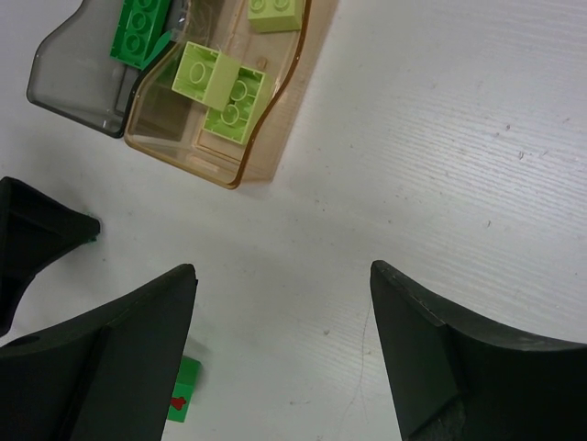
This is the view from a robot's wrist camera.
farther one between the point at x=82, y=144 and the point at x=420, y=236: point at x=82, y=144
3D distance between the point at x=42, y=304 and the point at x=402, y=202 (m): 0.328
dist the point at x=537, y=310 to the point at x=127, y=324 (m): 0.232
nearer to lens (the point at x=42, y=304 / the point at x=537, y=310): point at x=537, y=310
farther item, the point at x=127, y=324 vs the point at x=402, y=202: point at x=402, y=202
depth of the point at x=31, y=170 (m): 0.319
spatial distance the point at x=82, y=144 to the point at x=31, y=170 (m): 0.061
